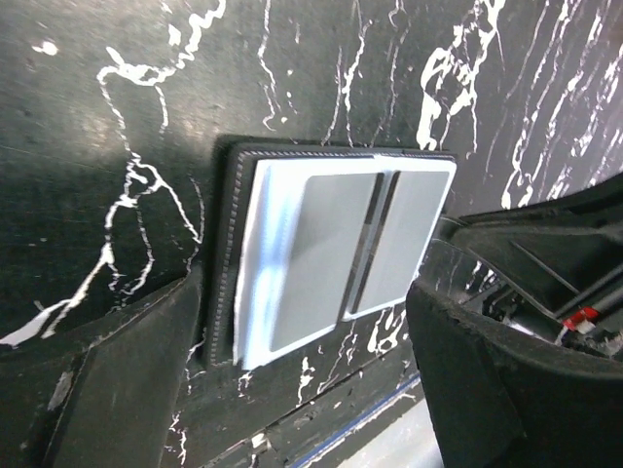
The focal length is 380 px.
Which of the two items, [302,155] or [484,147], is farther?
[484,147]

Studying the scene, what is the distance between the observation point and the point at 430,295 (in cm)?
12.2

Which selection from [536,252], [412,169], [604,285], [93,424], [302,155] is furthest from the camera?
[536,252]

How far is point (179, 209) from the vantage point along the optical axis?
0.435 feet

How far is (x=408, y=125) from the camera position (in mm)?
193

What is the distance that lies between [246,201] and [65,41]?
0.226ft

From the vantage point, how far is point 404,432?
1.448 feet

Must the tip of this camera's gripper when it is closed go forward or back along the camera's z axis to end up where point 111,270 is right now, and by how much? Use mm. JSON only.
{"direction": "back", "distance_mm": 23}

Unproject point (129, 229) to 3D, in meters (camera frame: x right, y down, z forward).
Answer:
(-0.057, -0.002, 0.124)

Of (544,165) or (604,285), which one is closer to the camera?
(604,285)

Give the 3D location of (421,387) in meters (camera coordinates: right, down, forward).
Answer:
(0.121, 0.156, 0.393)

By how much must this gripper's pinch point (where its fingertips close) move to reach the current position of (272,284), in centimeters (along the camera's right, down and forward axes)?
(-1.2, 0.1, 1.0)

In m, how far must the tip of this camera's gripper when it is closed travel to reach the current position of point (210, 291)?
0.04

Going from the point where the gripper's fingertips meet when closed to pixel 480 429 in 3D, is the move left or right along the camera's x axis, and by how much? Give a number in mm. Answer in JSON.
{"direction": "right", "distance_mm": 42}

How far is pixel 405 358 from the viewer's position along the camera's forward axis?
0.34 meters

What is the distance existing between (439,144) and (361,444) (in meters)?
0.29

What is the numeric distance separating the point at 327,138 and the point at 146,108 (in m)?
0.08

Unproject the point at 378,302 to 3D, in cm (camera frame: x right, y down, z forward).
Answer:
(4.5, 4.0, 23.4)

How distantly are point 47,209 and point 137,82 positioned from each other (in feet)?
0.14

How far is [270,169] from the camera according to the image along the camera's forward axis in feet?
0.45

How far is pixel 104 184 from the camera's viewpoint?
0.11m

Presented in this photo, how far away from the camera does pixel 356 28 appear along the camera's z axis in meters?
0.15

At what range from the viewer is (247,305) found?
159 mm

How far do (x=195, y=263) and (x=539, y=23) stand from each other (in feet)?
0.82

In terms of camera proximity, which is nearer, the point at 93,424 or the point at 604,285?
the point at 93,424

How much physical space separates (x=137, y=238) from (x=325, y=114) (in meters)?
0.09

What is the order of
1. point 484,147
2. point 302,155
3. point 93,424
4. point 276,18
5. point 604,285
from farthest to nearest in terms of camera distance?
point 484,147 > point 604,285 > point 302,155 > point 276,18 > point 93,424
